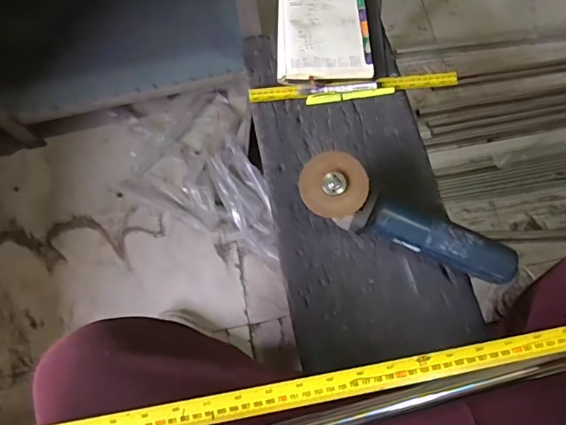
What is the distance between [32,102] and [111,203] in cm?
28.3

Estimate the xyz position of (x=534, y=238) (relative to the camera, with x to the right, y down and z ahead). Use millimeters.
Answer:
(570, 58, 1064)

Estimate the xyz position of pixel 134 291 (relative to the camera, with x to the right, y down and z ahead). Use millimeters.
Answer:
(-322, 167, 1099)

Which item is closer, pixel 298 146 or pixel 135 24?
pixel 298 146

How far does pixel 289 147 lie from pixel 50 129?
738 millimetres

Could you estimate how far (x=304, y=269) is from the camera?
0.680m

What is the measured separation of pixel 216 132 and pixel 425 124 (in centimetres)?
51.3

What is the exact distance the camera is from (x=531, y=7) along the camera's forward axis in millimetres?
1230

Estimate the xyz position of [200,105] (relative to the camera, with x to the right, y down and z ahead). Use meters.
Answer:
(-0.206, -0.271, 1.197)

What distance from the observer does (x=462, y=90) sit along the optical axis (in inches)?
46.22

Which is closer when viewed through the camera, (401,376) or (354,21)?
(401,376)

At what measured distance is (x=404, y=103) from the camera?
74.6cm

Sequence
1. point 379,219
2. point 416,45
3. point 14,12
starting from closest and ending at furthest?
1. point 379,219
2. point 14,12
3. point 416,45

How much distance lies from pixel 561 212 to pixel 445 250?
2.083 feet

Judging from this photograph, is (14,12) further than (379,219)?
Yes

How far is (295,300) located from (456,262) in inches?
8.71

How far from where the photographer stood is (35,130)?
46.03 inches

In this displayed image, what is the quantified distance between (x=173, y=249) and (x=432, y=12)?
0.921 meters

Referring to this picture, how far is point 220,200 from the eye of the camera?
1.095 meters

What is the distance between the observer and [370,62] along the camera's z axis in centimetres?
74.5

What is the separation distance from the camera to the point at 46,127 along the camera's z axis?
118.0 cm

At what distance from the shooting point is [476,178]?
1.111 m

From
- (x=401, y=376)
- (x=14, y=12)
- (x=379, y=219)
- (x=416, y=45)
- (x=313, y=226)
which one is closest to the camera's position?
(x=401, y=376)
